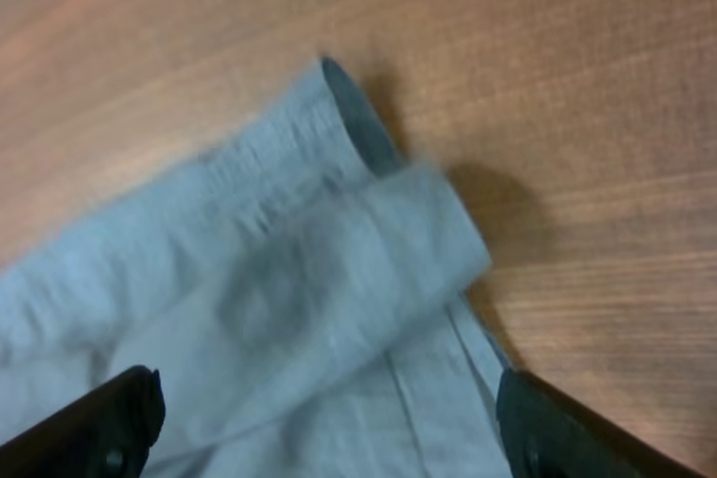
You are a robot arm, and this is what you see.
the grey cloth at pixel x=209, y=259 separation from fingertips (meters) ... 0.149
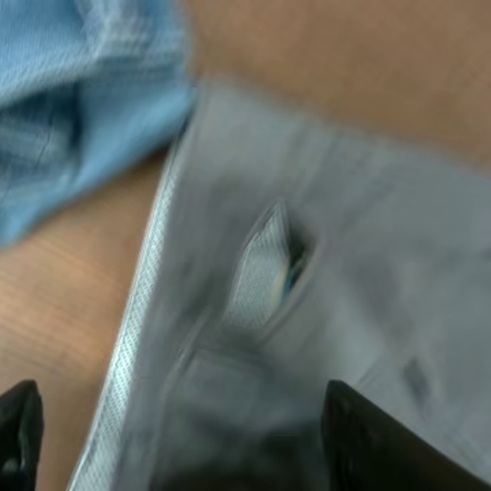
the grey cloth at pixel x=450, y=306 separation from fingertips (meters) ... 0.184
